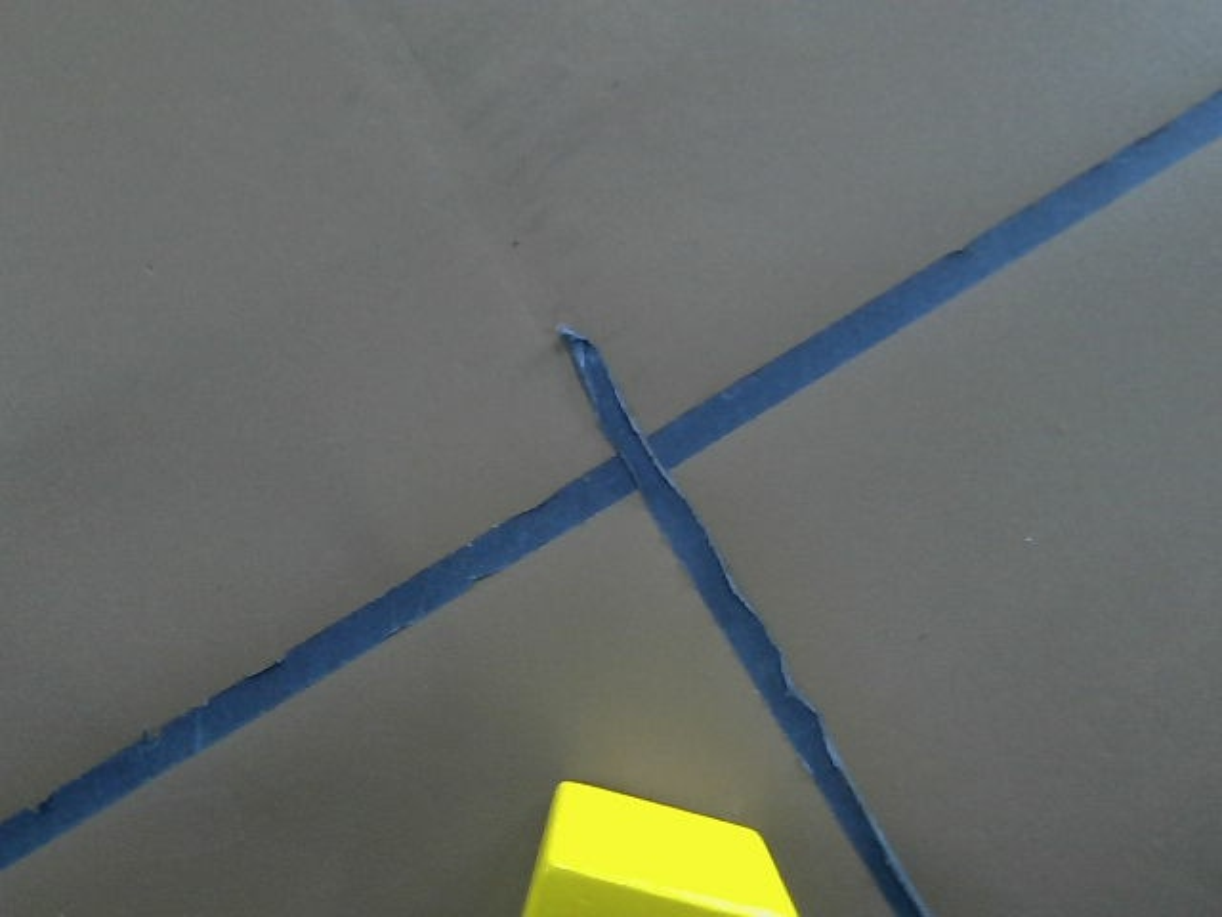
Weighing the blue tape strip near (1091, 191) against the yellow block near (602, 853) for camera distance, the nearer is the yellow block.
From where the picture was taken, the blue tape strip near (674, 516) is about 215 mm away.
